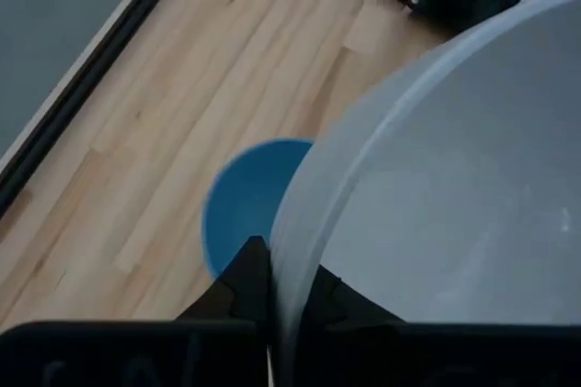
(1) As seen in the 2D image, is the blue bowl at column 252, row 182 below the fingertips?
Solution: No.
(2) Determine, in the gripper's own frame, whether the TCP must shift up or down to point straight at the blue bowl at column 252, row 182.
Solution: Down.
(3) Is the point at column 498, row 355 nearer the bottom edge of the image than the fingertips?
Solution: Yes.
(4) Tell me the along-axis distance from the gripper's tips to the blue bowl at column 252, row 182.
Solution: ~18.7 cm.
